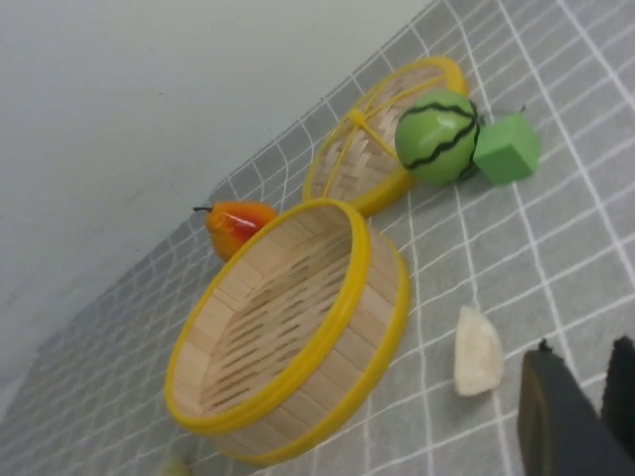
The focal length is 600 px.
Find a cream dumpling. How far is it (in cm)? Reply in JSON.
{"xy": [476, 354], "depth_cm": 37.1}
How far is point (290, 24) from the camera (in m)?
0.761
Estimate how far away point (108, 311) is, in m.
0.964
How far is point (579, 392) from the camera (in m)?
0.092
